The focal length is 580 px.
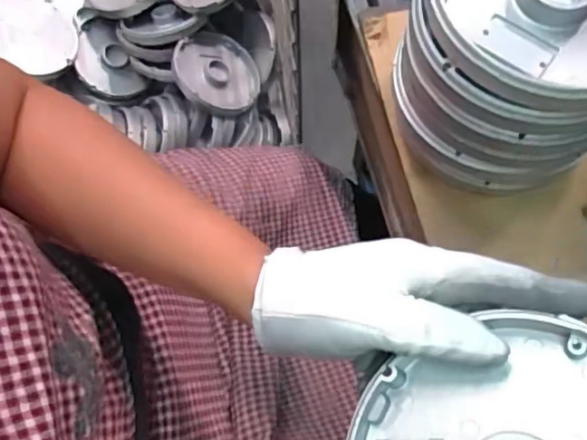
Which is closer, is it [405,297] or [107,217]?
[405,297]

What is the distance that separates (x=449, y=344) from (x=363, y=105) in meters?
0.500

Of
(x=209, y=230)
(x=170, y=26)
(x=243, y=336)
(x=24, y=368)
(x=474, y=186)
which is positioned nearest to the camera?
(x=24, y=368)

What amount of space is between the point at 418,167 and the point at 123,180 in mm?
215

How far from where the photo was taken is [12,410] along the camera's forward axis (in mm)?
230

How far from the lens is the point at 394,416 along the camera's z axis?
0.265m

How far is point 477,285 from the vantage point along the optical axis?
9.84 inches

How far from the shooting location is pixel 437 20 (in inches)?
12.49

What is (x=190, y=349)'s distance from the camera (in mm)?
469

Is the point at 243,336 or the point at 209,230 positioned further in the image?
the point at 243,336

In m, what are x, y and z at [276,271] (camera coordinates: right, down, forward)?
(-0.008, 0.025, 0.282)

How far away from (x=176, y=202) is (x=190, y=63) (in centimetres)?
62.3

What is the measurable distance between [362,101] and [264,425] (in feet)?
1.319

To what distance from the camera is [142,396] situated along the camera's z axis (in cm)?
39.3

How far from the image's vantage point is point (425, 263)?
0.852 feet

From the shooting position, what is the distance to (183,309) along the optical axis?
19.08 inches

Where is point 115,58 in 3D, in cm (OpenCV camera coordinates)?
(-29.9, -27.2, 98.1)

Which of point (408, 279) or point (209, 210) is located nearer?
point (408, 279)

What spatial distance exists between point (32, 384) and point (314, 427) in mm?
354

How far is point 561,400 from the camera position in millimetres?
242

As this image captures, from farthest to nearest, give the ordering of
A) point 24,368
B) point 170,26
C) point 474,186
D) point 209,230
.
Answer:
1. point 170,26
2. point 474,186
3. point 209,230
4. point 24,368

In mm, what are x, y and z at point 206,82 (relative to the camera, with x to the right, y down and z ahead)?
(-133, -211, 897)

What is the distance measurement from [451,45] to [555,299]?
14.9cm
